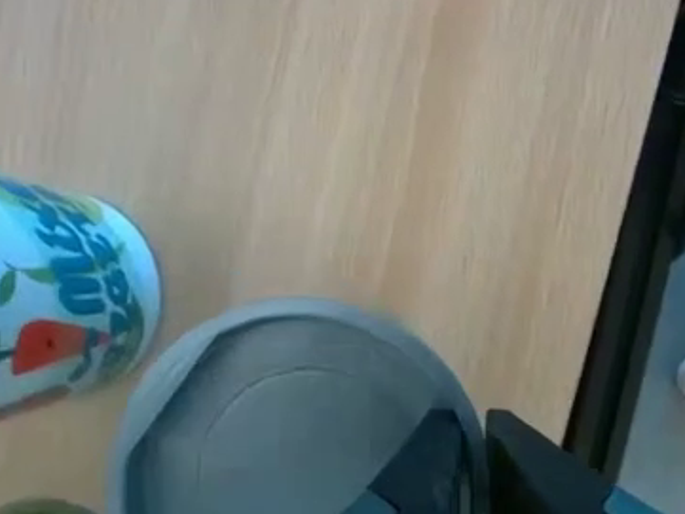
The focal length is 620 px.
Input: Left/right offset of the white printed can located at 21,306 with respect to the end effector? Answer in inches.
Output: 3.5in to the left.
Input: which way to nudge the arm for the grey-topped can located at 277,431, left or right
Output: Left.
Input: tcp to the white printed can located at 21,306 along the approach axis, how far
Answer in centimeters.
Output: ~2.1cm.
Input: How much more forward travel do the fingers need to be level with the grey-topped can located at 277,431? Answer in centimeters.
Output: ~0.6cm.
